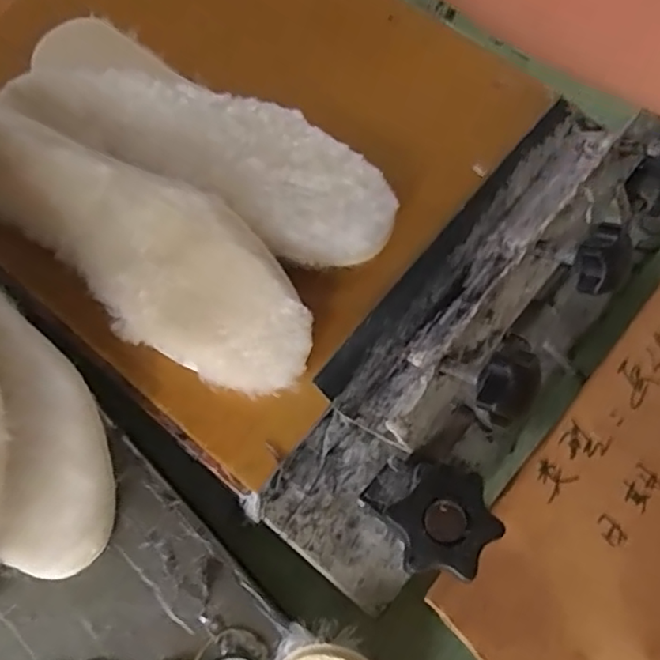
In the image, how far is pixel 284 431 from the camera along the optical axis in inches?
14.61

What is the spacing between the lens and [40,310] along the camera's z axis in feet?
1.332

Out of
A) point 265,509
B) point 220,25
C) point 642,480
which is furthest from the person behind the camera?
point 220,25

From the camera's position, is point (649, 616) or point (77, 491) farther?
point (77, 491)

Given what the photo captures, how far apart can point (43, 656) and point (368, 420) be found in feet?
0.731

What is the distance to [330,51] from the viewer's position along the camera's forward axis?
1.576 feet

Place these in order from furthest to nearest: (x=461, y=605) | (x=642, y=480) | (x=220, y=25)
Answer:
(x=220, y=25) > (x=642, y=480) > (x=461, y=605)

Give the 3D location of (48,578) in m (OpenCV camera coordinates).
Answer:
(-0.156, 0.138, 0.342)

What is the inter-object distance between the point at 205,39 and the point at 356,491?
373 millimetres

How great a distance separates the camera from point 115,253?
0.379 m

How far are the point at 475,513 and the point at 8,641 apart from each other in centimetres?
26.8

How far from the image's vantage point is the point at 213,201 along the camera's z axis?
0.383m

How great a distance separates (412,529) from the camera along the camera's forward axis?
269 millimetres

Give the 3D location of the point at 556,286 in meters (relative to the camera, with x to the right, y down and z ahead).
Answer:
(0.124, -0.024, 0.342)

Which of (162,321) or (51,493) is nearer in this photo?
(51,493)

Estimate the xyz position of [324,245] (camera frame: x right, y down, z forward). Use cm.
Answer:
(-0.3, -5.0, 37.4)

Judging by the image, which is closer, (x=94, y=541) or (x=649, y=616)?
(x=649, y=616)

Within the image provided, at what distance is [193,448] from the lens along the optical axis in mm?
373

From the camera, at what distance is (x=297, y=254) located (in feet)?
1.244

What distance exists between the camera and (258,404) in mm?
378

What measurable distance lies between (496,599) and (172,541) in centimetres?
17.9

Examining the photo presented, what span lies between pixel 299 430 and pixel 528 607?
0.509ft

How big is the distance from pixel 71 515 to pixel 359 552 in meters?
0.161
